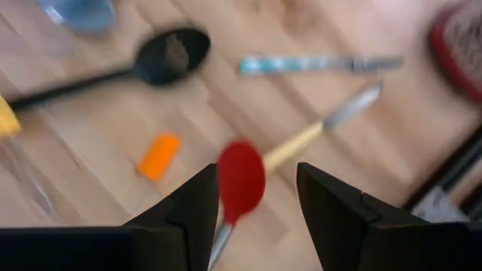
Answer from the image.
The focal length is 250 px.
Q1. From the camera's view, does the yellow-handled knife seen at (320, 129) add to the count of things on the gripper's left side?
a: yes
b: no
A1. b

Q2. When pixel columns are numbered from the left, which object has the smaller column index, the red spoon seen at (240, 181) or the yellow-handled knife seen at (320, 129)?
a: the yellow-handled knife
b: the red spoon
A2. b

